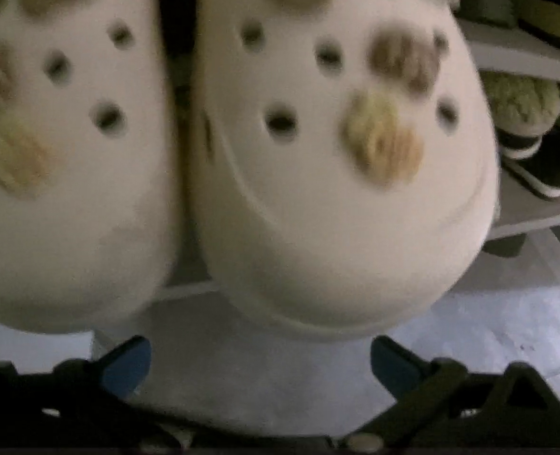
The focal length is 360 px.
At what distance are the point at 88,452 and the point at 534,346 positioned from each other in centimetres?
61.4

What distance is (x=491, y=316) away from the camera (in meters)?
0.489

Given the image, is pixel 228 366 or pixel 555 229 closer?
pixel 228 366

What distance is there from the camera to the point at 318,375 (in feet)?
1.459

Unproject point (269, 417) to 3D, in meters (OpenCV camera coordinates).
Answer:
(-0.012, 0.241, 0.404)

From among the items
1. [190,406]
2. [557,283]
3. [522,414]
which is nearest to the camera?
[522,414]

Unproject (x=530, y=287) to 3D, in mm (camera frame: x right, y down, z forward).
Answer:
(458, 98, 518)

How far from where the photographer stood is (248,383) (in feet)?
1.442

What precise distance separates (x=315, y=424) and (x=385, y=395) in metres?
0.102

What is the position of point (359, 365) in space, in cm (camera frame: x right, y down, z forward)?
(11.1, 18.7, 45.2)

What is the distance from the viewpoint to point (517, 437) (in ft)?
0.166

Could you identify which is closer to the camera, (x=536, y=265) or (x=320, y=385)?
(x=320, y=385)

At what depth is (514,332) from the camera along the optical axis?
1.521 ft

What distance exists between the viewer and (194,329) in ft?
1.629

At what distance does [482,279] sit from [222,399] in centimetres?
46.6

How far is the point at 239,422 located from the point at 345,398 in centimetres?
14.2

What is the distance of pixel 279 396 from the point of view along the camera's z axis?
1.393ft

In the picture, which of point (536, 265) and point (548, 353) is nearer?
point (548, 353)

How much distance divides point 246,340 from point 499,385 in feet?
1.450

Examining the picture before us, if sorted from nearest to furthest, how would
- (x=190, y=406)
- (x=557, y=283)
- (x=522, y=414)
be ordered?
(x=522, y=414) → (x=190, y=406) → (x=557, y=283)

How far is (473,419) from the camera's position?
0.060 m

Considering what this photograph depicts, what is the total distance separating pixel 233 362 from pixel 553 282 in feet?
1.964

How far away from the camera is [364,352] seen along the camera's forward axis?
0.465 meters
